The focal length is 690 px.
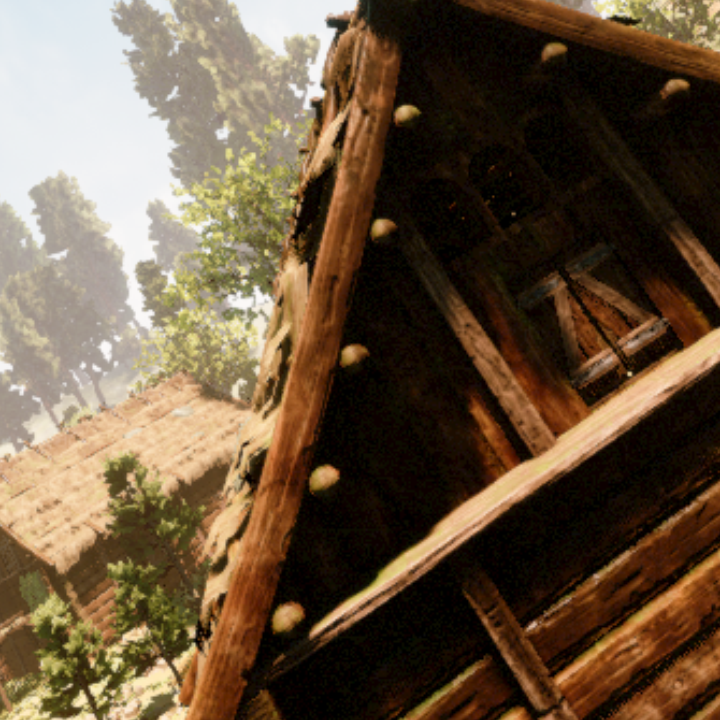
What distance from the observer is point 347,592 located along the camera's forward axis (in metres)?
5.41

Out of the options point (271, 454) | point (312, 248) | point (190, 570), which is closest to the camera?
point (271, 454)

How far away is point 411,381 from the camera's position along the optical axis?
5796 millimetres

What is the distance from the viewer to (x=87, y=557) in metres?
26.1

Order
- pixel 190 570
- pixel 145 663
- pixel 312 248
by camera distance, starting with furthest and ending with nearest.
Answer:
pixel 190 570 → pixel 145 663 → pixel 312 248

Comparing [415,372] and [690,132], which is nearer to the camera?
[415,372]

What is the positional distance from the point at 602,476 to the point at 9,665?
104 ft

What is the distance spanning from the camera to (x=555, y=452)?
5.63 meters

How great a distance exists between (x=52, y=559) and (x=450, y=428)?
23200 mm

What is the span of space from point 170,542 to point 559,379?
25.5 meters

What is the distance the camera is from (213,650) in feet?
16.0

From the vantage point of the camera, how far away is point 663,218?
241 inches

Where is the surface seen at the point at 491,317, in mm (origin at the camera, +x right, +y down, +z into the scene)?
(1075, -412, 5949)

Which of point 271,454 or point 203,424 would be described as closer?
point 271,454

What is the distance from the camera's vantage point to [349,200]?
5.24 metres

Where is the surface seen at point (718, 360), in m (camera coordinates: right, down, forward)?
(2.72, -0.07, 5.68)

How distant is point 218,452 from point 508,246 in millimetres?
26687

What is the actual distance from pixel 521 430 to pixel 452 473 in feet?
2.10

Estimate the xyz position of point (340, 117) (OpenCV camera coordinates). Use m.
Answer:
(-0.17, -2.13, 5.72)

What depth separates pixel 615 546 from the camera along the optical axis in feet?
18.4

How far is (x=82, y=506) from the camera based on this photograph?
89.9ft

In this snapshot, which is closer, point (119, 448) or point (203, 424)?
point (119, 448)

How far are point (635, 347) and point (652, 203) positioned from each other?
126 centimetres
